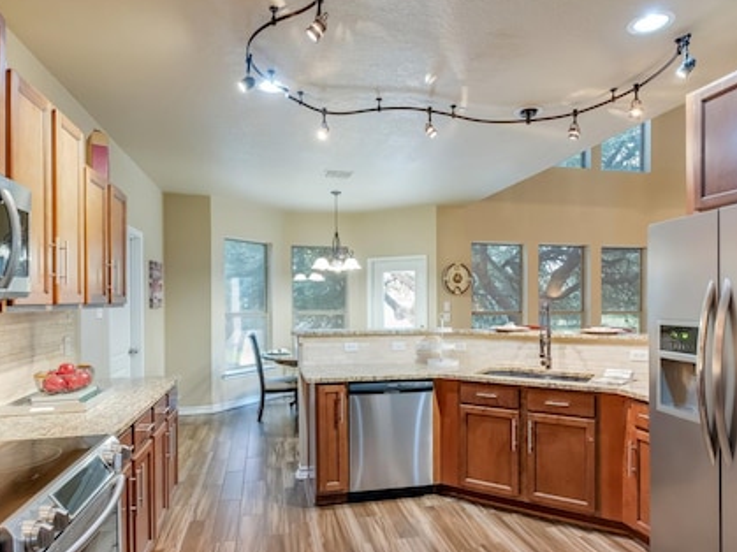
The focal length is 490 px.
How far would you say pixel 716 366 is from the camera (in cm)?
177

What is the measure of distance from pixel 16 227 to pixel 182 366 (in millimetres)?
4473

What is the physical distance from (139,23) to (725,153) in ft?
8.62

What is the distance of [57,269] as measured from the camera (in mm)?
2143

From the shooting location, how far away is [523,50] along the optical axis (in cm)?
257

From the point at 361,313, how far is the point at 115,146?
3955 mm

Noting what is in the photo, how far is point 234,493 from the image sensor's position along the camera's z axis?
137 inches

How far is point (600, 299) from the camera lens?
275 inches

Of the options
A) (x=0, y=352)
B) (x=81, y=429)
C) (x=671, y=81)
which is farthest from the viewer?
(x=671, y=81)

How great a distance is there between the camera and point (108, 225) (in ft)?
9.53

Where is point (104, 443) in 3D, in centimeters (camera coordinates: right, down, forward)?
(-95, 61, 176)

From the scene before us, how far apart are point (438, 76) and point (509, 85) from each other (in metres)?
0.46

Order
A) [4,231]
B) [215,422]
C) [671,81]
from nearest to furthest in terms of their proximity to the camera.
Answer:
[4,231], [671,81], [215,422]

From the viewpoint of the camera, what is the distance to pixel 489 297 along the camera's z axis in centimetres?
688

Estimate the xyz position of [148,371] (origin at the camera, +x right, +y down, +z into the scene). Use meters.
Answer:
(-2.30, 1.02, 5.16)

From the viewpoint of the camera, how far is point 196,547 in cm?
269

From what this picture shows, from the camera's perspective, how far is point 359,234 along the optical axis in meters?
7.22

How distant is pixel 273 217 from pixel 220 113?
3.52 metres

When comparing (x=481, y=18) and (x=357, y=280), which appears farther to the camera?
(x=357, y=280)

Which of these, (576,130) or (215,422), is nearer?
(576,130)

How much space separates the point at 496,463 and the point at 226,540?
5.74ft

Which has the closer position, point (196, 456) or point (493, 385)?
point (493, 385)

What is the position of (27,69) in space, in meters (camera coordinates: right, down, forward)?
(-1.72, -1.03, 2.61)
